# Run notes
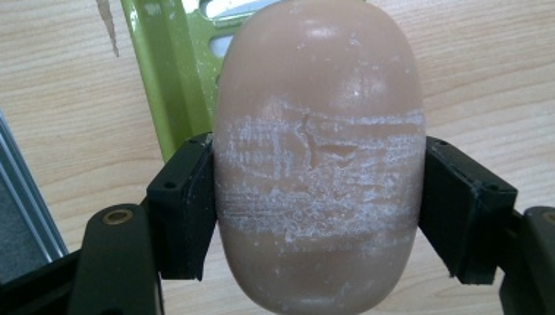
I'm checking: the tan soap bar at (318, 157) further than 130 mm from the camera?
No.
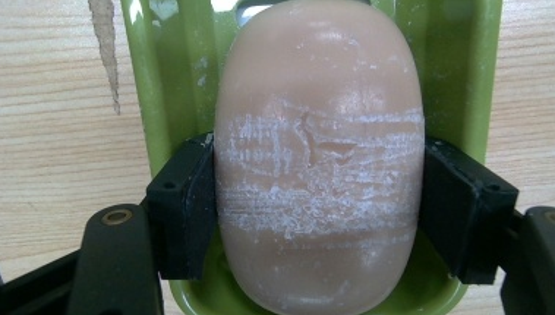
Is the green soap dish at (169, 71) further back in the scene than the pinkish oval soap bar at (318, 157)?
Yes.
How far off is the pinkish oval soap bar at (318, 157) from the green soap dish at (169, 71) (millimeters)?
52 mm.
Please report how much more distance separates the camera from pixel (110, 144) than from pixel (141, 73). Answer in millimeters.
41 mm.
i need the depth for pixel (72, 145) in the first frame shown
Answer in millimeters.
174 mm.
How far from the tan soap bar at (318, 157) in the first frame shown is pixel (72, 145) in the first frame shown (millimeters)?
162 mm.
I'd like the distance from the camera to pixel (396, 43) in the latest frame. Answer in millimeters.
73 mm.
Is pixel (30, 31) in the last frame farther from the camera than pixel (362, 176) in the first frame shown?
Yes.
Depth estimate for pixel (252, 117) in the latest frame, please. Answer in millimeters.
72 mm.
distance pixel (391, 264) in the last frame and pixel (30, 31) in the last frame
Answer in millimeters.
142 mm.
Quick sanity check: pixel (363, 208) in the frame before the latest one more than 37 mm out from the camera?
Yes.
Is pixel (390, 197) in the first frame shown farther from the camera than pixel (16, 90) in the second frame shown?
No.
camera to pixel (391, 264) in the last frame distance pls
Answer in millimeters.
77 mm.
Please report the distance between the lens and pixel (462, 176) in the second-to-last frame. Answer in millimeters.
70 mm.
